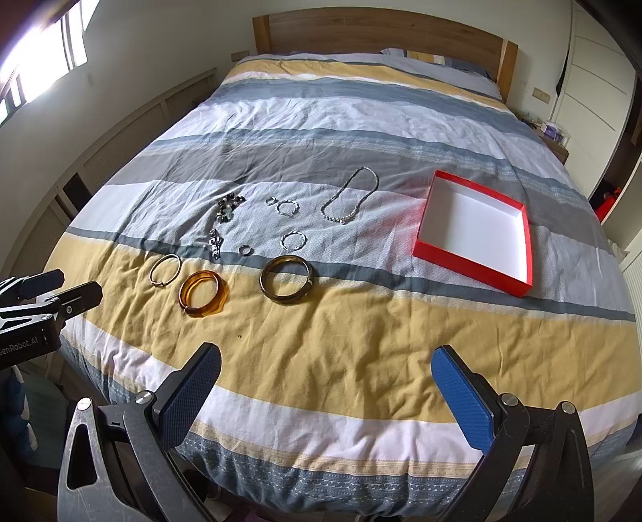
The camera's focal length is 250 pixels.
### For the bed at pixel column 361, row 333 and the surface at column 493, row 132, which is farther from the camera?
The surface at column 493, row 132.

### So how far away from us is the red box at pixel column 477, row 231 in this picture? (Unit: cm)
38.2 centimetres.

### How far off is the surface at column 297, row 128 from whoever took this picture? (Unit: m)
0.610 metres.

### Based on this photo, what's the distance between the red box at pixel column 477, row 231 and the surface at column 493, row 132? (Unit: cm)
60.7 centimetres.

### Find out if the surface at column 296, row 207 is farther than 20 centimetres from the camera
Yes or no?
Yes.

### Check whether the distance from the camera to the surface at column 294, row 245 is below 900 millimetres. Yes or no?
Yes.

